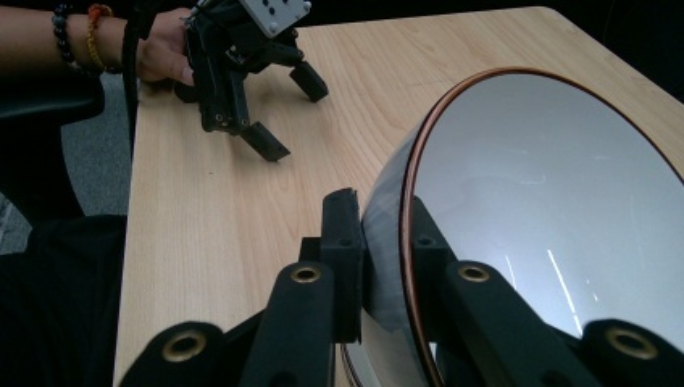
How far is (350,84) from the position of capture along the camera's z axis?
400mm

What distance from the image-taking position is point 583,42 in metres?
0.484

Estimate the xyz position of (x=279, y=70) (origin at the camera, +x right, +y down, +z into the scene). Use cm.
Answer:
(-7.2, -14.4, 40.9)

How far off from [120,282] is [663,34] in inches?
65.88

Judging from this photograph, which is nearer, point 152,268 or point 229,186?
point 152,268

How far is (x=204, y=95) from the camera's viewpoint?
0.902 feet

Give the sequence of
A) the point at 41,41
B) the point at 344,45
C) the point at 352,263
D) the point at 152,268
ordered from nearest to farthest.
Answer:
the point at 352,263, the point at 152,268, the point at 41,41, the point at 344,45

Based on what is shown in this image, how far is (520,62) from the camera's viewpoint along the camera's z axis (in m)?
0.446

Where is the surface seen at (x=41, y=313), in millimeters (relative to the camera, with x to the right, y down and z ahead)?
(-241, 97, 279)

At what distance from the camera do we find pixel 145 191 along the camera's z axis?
0.292 metres

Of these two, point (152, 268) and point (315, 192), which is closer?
point (152, 268)

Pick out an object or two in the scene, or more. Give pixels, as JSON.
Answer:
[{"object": "bowl", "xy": [557, 224]}]

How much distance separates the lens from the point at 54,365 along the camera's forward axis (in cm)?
26.5

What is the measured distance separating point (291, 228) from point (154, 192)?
4.76 inches

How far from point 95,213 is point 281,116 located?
0.968 meters

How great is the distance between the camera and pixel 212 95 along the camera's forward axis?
26.9cm

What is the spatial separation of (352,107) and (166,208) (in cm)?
20.7

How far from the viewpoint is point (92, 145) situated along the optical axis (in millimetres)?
1203
